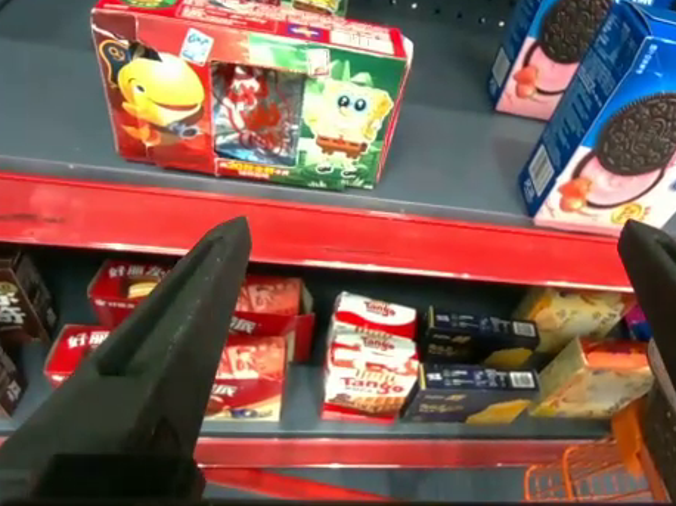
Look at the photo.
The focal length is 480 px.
**With the gripper fingers opening to 4 cm, is the red-and-white box @ <371, 369> too wide to fit between them? Write 1 for yes and 0 for no.**
1

**From the red box @ <273, 313>, in which camera directions and by how much does the red-and-white box @ <371, 369> lie? Left/right, up/down, forward/back please. I need it in centimeters.**
12.0 cm to the right / 5.9 cm down / 3.3 cm back

